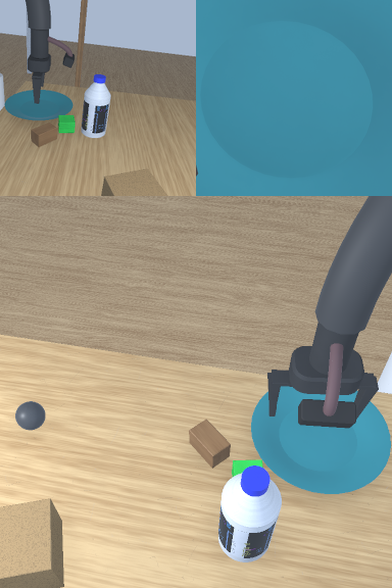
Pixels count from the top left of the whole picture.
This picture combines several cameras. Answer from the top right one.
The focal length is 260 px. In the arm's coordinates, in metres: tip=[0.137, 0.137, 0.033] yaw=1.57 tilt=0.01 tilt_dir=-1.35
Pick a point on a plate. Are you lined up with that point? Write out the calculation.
Plate: pixel (306, 82)
Where the gripper would land: (315, 107)
Error right in the image ≈ -0.005 m
Error up in the image ≈ 0.018 m
Image right, in the arm's axes = (cos(yaw), sin(yaw)) = (cos(1.57), sin(1.57)) = (0.001, 1.000)
Image up, in the arm's axes = (-sin(yaw), cos(yaw)) = (-1.000, 0.001)
Move = error right × image right + error up × image up = -0.005 × (0.001, 1.000) + 0.018 × (-1.000, 0.001) = (-0.018, -0.005) m
New position = tip + move = (0.137, 0.137) + (-0.018, -0.005) = (0.119, 0.132) m
Distance to move = √((-0.018)² + (-0.005)²) = 0.019 m
Lined up (within 0.02 m)? 0.019 < 0.02, so yes
